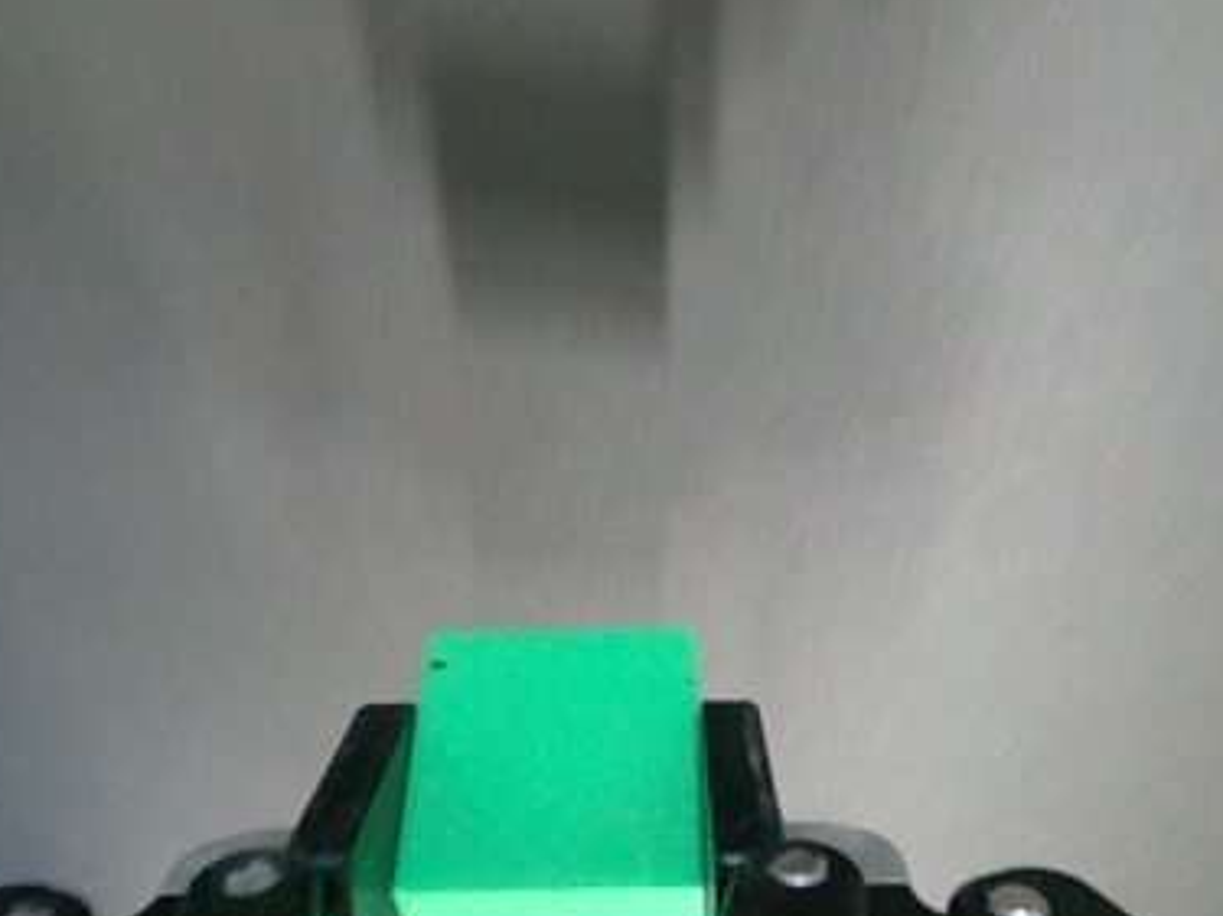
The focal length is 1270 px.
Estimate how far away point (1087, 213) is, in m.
0.185
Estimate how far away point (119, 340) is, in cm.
22.9
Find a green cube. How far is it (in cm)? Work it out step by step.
Position in the image: (556, 816)
Edge pixels: (400, 828), (710, 820)
Size in the image = √((710 − 400)² + (828 − 820)²) = 310 px
Actual size ≈ 3.4 cm
Distance = focal length × actual size / size in the image = 1270 × 3.4 / 310 = 13.9 cm
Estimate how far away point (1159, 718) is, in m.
0.247
